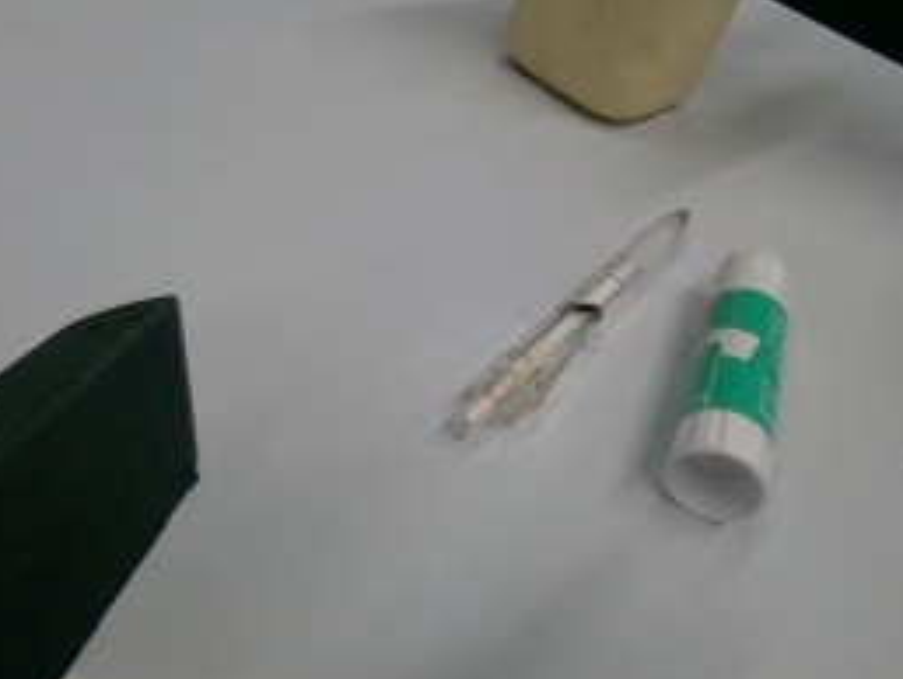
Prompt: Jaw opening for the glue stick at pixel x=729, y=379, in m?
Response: 0.024 m

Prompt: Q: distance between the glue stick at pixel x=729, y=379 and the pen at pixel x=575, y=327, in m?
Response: 0.047 m

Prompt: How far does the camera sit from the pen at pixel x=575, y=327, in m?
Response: 0.228 m

